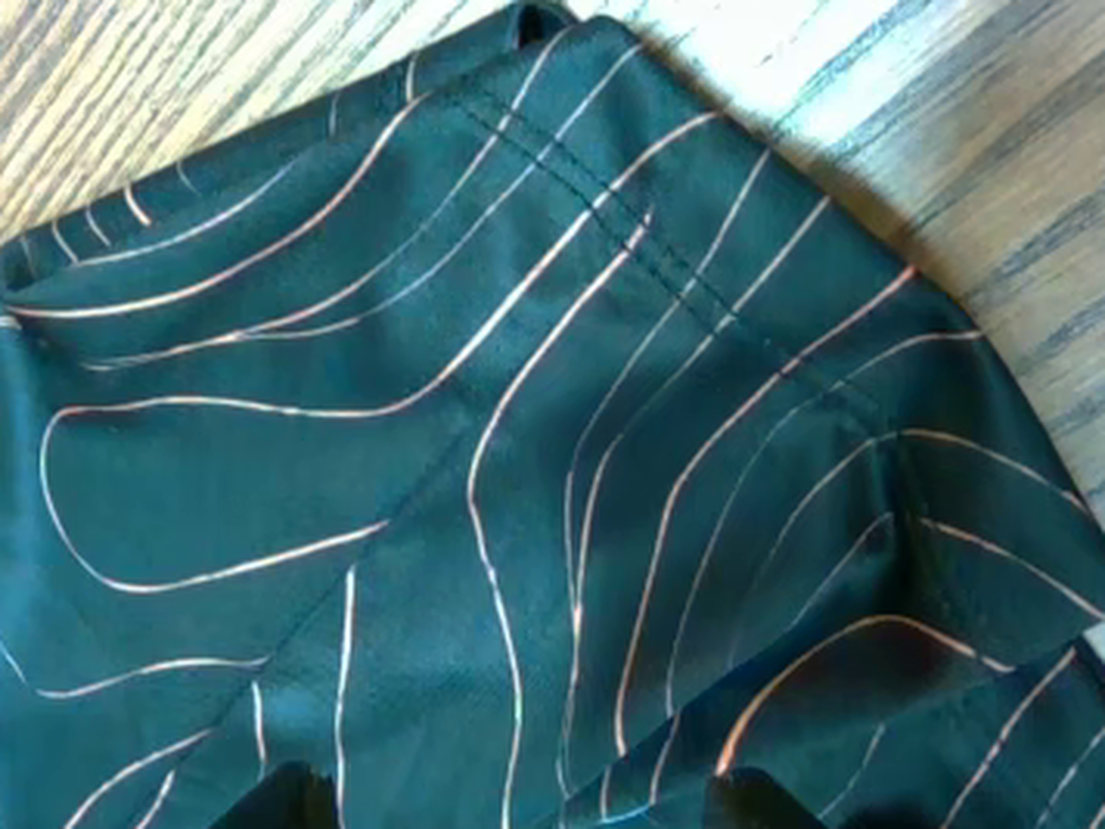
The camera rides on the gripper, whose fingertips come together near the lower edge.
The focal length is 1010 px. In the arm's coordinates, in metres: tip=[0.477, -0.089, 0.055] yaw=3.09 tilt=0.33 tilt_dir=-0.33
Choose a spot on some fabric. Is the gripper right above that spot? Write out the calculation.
Fabric: pixel (467, 470)
Where the gripper would land: (637, 568)
Gap right in the image ≈ -0.027 m
Gap up in the image ≈ 0.012 m
Image right, in the arm's axes = (cos(yaw), sin(yaw)) = (cos(3.09), sin(3.09)) = (-0.999, 0.052)
Image up, in the arm's axes = (-sin(yaw), cos(yaw)) = (-0.052, -0.999)
Move = gap right * image right + gap up * image up = -0.027 * (-0.999, 0.052) + 0.012 * (-0.052, -0.999) = (0.026, -0.013) m
Goal = tip + move = (0.477, -0.089) + (0.026, -0.013) = (0.503, -0.102) m
Length of the move = sqrt(0.026^2 + (-0.013)^2) = 0.029 m
Lined up (within 0.02 m)? 0.029 >= 0.02, so no
